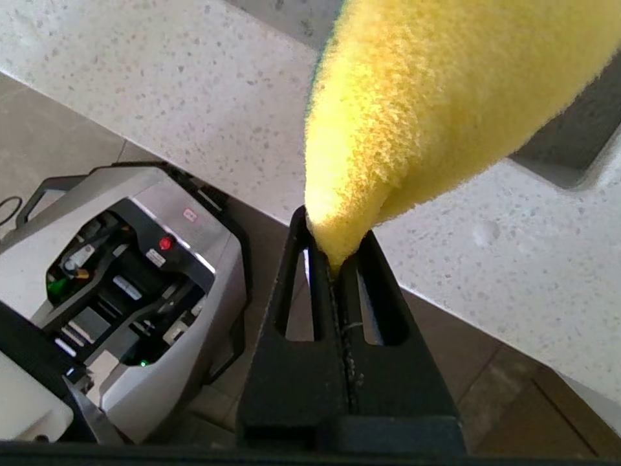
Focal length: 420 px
What depth does the camera see pixel 61,73 at, in cm?
25.1 cm

Not the pixel distance, the real one: how far is pixel 141,103 from pixel 28,191, in cm?
122.9 cm

Where along the depth axis is pixel 28,191, counting from the camera, in cm?
122.0 cm

How much further from the lens than pixel 141,103 is pixel 127,407, in cm?
79.3 cm

Work out how far pixel 146,405 is from the camera's viewpoint. In cm, please.
105.0 cm

What's the camera depth reading for pixel 532,409, in cm?
120.0 cm

